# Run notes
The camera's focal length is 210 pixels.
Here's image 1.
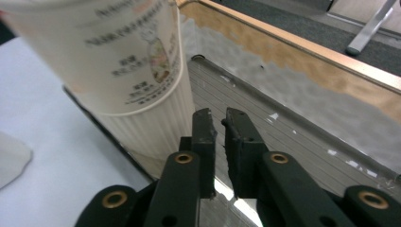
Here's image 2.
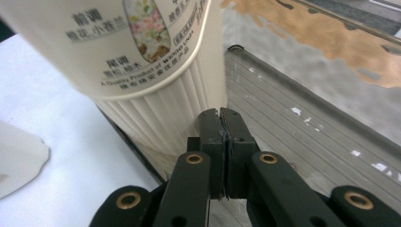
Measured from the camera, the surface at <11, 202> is 17.7 centimetres away.
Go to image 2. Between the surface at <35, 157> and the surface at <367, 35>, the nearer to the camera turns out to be the surface at <367, 35>.
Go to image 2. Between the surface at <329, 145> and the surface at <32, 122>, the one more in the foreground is the surface at <329, 145>.
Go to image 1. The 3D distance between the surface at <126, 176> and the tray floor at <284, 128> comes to 16.4 centimetres.
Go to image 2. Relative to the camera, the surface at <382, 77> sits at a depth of 13.8 centimetres.
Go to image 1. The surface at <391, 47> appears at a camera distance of 110.4 centimetres.
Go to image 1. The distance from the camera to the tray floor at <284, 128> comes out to 20.9 centimetres.
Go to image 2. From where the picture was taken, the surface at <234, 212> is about 15.0 centimetres away.
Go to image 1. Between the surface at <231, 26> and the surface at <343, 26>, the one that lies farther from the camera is the surface at <343, 26>.
